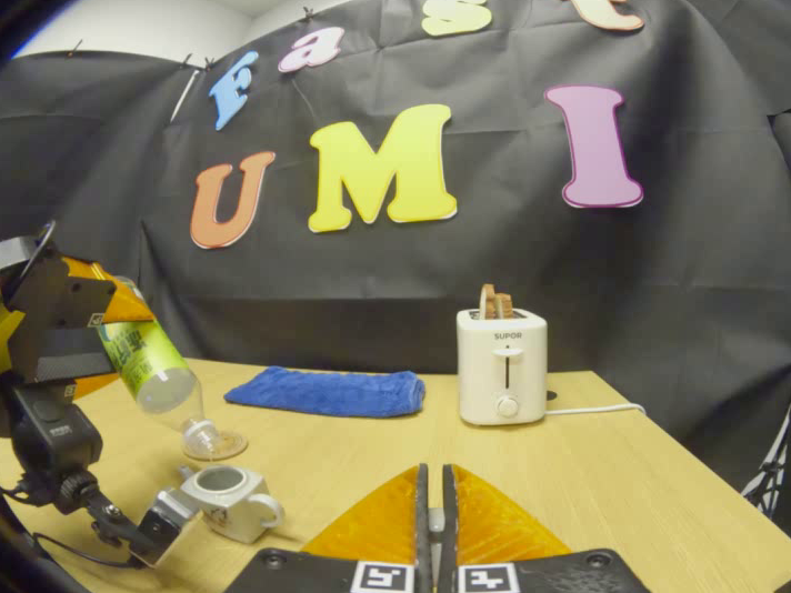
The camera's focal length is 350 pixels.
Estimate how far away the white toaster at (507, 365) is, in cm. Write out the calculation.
Real size: about 12.1 cm
Endpoints: (457, 367), (545, 365)
Apparent size = sqrt((545 - 457)^2 + (367 - 365)^2) = 88 px
Distance from the camera = focal length * real size / apparent size = 350 * 12.1 / 88 = 48.1 cm
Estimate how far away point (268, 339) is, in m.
0.796
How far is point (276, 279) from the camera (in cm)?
78.4
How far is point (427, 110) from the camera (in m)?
0.681
